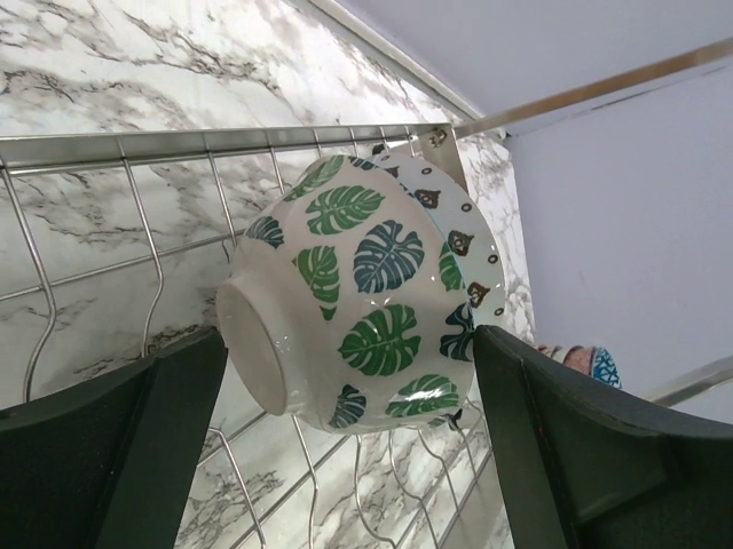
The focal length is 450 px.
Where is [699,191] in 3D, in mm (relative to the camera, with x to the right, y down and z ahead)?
(461, -125, 623)

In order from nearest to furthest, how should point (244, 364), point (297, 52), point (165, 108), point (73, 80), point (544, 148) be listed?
1. point (244, 364)
2. point (73, 80)
3. point (165, 108)
4. point (297, 52)
5. point (544, 148)

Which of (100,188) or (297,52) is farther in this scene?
(297,52)

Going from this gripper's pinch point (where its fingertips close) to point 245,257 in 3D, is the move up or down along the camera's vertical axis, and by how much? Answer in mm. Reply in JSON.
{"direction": "up", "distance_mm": 26}

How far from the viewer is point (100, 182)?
0.201m

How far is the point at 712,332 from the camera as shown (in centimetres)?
61.5

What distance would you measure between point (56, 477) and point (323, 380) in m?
0.077

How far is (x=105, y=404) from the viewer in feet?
0.276

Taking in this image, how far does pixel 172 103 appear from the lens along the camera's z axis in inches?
9.31

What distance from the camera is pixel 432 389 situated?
0.465ft

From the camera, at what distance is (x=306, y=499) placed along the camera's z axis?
276 millimetres

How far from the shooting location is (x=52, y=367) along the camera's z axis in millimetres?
177

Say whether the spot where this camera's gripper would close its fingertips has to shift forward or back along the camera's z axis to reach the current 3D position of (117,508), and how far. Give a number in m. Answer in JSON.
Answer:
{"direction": "back", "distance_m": 0.064}

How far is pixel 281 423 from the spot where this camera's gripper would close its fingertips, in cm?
14.4

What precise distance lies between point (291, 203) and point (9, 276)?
0.115m

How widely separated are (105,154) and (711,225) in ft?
2.370

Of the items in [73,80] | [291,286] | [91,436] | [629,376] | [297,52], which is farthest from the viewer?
[629,376]

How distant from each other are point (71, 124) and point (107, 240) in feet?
0.172

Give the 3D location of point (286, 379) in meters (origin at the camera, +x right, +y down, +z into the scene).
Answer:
(-0.026, 0.030, 0.138)

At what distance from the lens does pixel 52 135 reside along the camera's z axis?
18.6 cm

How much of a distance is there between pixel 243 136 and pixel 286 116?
1.89 inches

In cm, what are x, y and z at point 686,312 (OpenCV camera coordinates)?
(44.9, 4.6, 63.2)

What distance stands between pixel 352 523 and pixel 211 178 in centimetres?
24.4

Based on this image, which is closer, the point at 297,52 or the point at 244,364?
the point at 244,364

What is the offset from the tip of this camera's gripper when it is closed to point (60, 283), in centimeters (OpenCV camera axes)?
(-12.1, -1.7, 3.4)

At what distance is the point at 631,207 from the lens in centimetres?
67.2
